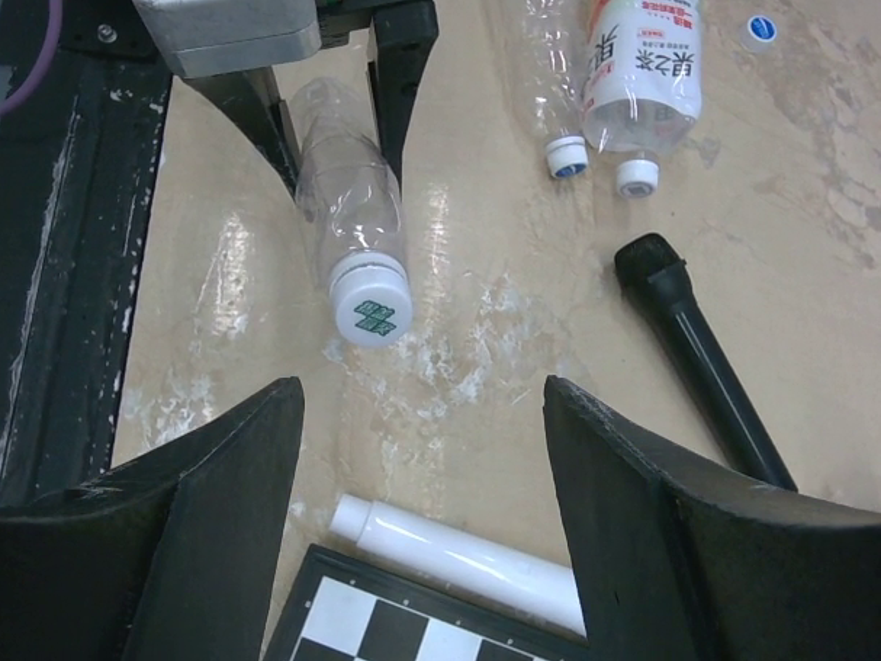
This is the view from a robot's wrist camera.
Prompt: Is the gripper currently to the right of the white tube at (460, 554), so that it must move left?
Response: no

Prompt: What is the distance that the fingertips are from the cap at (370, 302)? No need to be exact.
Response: 6 centimeters

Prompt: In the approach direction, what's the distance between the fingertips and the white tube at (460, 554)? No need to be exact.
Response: 4 centimeters

